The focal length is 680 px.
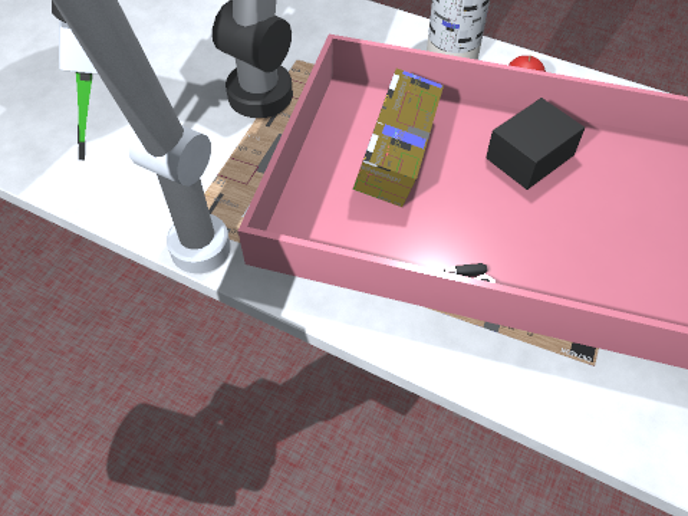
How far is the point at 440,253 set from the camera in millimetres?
913

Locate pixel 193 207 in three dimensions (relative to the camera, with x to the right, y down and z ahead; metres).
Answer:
(-0.181, -0.060, 0.815)

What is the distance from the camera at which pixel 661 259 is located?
0.906m

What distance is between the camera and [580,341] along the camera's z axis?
0.834 meters

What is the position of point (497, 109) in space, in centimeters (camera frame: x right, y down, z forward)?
(24.2, -23.3, 106.8)

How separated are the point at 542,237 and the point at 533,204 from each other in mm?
58

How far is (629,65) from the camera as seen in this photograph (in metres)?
2.225

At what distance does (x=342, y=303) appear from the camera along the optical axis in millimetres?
873

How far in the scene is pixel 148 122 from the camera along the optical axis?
67.8 cm

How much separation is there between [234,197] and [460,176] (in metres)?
0.328

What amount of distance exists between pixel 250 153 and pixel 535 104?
0.426 metres

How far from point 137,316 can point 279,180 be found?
35.55 inches

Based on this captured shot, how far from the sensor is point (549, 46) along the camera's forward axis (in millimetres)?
2280

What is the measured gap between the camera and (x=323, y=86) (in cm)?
107.2

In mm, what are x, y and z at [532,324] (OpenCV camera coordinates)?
(230, 81, 833)

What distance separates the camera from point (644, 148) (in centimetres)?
101.9
